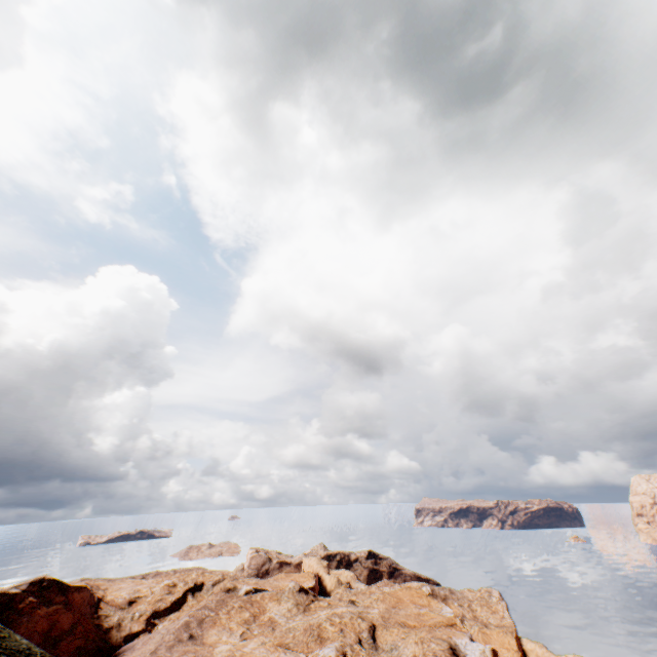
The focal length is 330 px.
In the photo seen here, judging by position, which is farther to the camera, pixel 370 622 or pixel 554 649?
pixel 554 649

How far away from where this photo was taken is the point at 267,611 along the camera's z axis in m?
48.0

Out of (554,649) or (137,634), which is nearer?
(137,634)

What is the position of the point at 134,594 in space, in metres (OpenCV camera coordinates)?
(-33.69, 46.38, 57.19)

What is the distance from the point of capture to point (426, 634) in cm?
3462

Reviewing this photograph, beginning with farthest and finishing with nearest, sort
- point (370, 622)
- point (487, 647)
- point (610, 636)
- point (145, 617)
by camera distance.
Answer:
1. point (610, 636)
2. point (145, 617)
3. point (370, 622)
4. point (487, 647)

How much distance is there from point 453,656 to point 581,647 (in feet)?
158

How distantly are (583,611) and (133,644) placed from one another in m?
89.9

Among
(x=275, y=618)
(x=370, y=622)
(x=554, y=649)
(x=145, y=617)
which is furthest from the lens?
(x=554, y=649)

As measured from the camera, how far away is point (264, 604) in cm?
5022

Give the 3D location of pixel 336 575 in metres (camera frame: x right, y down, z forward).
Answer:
(1.80, 57.73, 76.81)

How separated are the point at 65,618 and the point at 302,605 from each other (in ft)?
99.2

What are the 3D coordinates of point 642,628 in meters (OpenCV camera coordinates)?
(60.95, 58.36, 63.84)

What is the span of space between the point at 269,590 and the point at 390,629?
29374 mm

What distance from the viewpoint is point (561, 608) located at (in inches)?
2943

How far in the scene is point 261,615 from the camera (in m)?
46.2

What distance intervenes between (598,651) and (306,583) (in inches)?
2050

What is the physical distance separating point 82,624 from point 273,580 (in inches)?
1547

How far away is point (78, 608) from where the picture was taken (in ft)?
136

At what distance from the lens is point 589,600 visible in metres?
79.4

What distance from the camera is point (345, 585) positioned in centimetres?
7131

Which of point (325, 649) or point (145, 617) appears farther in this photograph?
point (145, 617)

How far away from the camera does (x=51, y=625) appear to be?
123 ft
